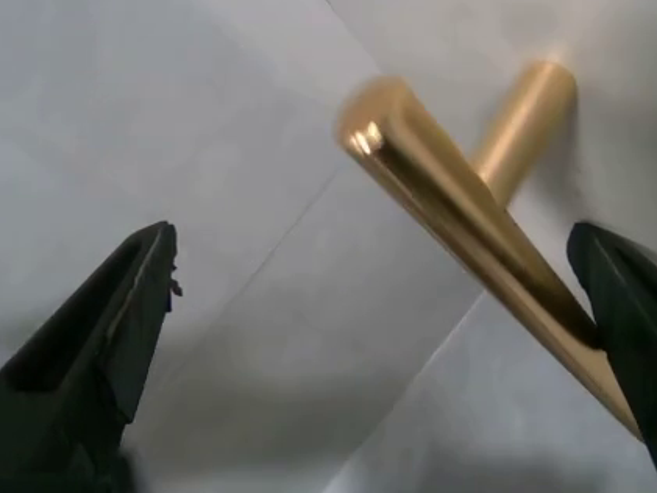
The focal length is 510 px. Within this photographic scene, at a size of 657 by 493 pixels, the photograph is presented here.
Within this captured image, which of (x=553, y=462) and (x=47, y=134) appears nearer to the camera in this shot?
(x=47, y=134)

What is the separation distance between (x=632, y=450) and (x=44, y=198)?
727 millimetres

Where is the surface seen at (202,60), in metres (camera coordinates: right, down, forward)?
(-0.118, -0.175, 0.483)

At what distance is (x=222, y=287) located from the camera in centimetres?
60.1

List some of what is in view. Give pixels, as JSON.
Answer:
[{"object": "handle", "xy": [464, 208]}]

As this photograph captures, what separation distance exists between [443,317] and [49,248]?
521 mm

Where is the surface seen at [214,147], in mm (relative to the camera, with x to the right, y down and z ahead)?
(-115, -101, 524)

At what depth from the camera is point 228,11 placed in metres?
0.470

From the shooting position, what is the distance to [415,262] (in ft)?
2.247

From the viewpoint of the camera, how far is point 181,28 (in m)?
0.466

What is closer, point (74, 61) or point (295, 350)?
point (74, 61)

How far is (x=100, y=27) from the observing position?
0.445 meters

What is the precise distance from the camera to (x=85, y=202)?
1.656 feet

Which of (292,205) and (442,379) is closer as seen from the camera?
(292,205)

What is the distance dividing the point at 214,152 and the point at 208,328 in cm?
22.1

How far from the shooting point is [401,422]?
0.831 m

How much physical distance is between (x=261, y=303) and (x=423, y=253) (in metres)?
0.226

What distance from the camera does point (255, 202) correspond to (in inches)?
22.31
